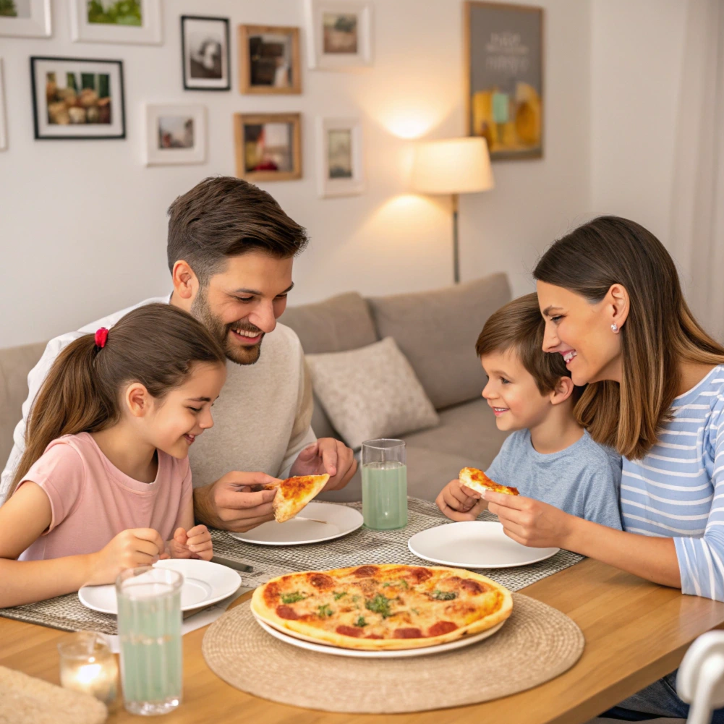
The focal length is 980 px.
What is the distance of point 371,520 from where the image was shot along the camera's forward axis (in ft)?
6.32

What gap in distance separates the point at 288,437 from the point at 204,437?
0.25 metres

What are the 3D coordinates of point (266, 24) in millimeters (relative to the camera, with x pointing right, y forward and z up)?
(-421, 4333, 1485)

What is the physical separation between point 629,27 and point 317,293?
2793 mm

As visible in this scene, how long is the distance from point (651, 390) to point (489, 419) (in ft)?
8.55

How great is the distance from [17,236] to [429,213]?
2.32 metres

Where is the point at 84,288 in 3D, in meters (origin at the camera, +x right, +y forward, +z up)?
(-1.07, 3.81, 0.28)

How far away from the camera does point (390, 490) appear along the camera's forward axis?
6.28ft

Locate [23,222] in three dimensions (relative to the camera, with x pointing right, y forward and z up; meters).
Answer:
(-1.24, 3.61, 0.51)

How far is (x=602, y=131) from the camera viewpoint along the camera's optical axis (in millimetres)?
6187

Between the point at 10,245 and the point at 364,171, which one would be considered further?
the point at 364,171

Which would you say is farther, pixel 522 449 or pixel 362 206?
pixel 362 206

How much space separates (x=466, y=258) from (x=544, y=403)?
3.38 metres

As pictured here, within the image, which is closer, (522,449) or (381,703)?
(381,703)

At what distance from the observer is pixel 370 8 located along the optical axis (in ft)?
15.6

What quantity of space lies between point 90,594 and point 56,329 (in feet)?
7.91

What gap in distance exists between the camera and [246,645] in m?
1.35

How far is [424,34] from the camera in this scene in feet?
16.6

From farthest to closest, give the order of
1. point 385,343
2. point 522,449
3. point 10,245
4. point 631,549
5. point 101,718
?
point 385,343
point 10,245
point 522,449
point 631,549
point 101,718

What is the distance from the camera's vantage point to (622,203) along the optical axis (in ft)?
20.2

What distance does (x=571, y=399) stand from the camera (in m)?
2.19

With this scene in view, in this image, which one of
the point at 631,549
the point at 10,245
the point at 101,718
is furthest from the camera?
the point at 10,245

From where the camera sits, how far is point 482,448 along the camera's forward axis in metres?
4.06
